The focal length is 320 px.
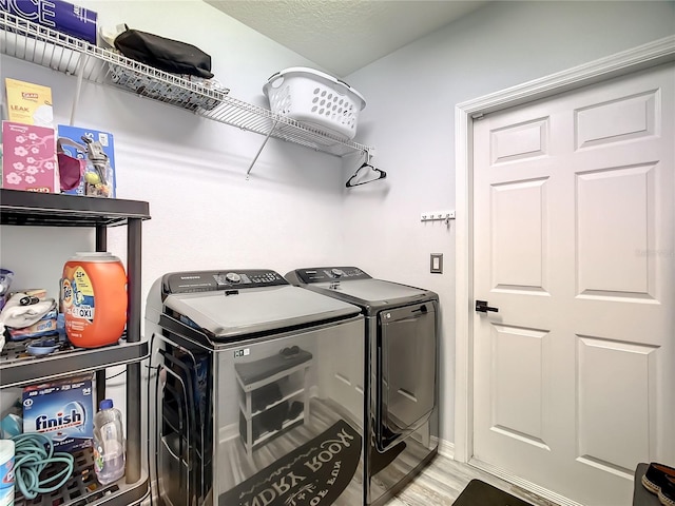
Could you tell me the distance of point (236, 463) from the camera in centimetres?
107

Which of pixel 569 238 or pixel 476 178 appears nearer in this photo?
pixel 569 238

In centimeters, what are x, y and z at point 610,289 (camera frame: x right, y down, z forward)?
(133, 18, 156)

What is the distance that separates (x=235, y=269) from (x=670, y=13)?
2.36 m

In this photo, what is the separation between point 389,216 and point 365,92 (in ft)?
3.31

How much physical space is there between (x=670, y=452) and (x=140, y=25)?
3.15m

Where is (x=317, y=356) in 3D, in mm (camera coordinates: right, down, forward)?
(-79, 422, 1302)

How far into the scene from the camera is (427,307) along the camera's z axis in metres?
1.93

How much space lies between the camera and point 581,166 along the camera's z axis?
164 centimetres

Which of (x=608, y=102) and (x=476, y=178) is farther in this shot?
(x=476, y=178)

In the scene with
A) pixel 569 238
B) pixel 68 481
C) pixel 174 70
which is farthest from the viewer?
pixel 569 238

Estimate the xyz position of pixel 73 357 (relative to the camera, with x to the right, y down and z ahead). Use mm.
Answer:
(-724, 287, 877)

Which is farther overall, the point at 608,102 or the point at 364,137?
the point at 364,137

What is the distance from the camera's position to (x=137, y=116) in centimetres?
157

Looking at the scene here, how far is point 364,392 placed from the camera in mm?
1535

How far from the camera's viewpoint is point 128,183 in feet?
5.02

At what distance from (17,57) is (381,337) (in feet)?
6.34

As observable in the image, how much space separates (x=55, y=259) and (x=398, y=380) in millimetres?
1663

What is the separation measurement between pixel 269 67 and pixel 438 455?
108 inches

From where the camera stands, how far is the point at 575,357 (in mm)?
1658

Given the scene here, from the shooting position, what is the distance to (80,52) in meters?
1.17

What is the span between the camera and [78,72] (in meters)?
1.37

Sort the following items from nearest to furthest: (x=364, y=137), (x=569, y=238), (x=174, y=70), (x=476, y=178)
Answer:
(x=174, y=70) → (x=569, y=238) → (x=476, y=178) → (x=364, y=137)
